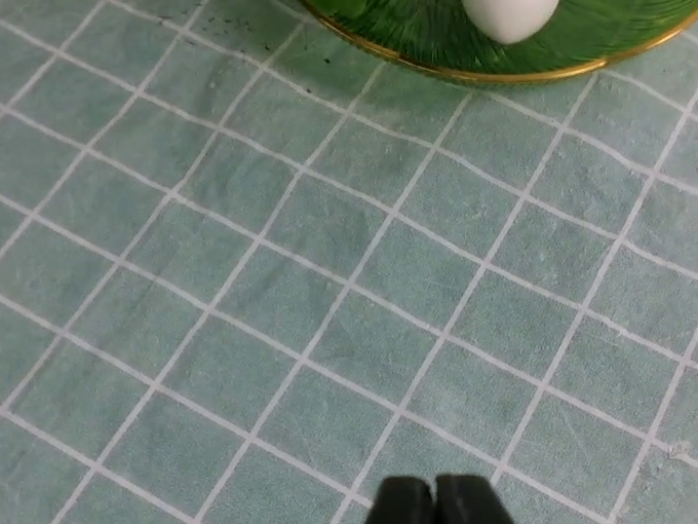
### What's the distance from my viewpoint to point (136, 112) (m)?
approximately 0.460 meters

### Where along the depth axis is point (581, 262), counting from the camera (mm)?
approximately 413 millimeters

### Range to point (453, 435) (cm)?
approximately 37.9 centimeters

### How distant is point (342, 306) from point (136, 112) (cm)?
approximately 14.5 centimeters

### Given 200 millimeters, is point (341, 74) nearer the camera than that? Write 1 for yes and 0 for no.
0

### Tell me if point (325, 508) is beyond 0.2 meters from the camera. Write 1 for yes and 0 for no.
1

